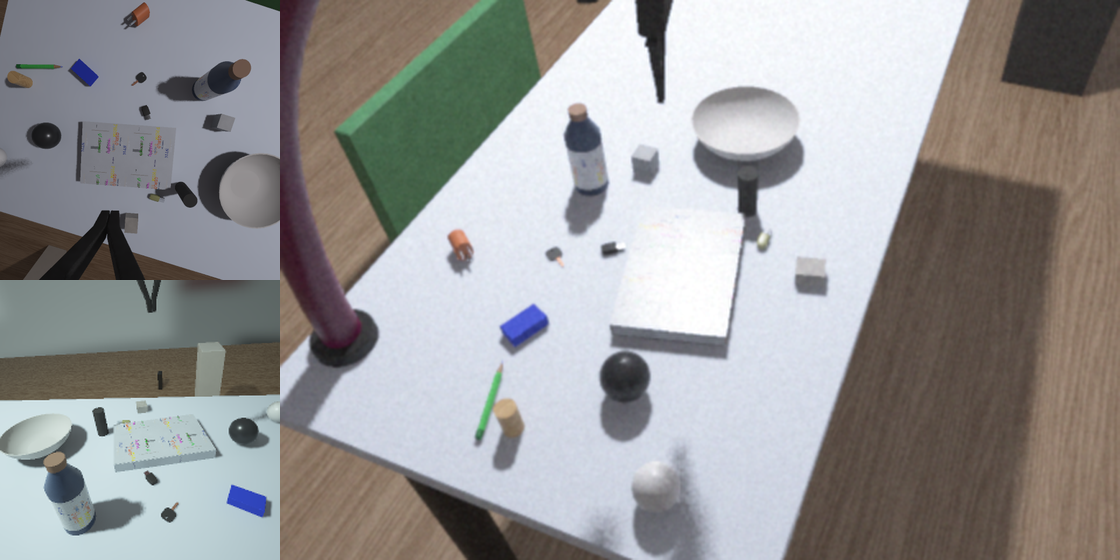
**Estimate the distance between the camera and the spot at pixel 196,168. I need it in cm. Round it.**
44

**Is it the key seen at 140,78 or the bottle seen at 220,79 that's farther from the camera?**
key

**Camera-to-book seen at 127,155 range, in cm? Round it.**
41

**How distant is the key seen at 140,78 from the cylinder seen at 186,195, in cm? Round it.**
31

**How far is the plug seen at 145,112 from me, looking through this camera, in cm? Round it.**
42

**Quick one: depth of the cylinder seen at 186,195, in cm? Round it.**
37

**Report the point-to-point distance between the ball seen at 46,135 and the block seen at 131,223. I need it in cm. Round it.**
31

